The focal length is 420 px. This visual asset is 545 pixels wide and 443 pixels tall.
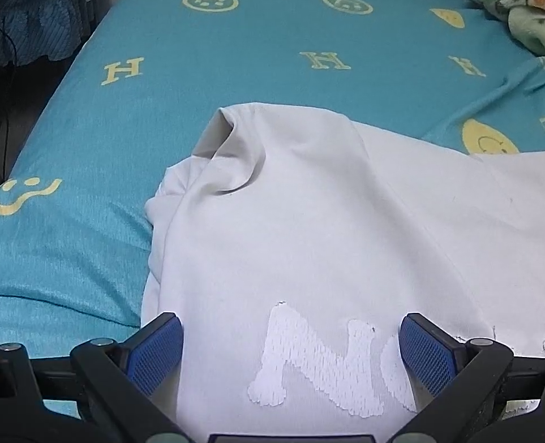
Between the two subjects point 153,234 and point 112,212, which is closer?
point 153,234

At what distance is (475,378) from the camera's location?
78 mm

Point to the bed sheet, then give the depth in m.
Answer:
(232, 52), 0.411 m

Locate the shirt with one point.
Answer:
(402, 233)

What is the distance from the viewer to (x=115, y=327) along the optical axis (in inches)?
7.78

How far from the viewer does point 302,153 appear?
0.216m

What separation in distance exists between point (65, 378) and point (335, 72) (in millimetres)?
384

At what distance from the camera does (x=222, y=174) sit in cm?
20.3

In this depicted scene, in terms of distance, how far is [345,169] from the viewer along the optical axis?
20.4 cm

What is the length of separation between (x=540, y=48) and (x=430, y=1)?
0.227 metres

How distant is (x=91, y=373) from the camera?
0.270 feet

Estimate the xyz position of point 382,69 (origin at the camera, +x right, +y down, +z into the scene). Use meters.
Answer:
(0.117, -0.164, 0.424)

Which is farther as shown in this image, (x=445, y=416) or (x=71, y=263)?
(x=71, y=263)

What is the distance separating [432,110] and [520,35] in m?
0.429

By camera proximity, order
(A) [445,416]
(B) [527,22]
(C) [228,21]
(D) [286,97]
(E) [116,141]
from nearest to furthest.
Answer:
1. (A) [445,416]
2. (E) [116,141]
3. (D) [286,97]
4. (C) [228,21]
5. (B) [527,22]

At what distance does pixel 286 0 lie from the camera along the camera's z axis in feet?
1.796

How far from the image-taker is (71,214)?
24.5 centimetres

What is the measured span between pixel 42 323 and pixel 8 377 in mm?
129

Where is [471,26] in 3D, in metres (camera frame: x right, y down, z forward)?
(0.345, -0.342, 0.624)
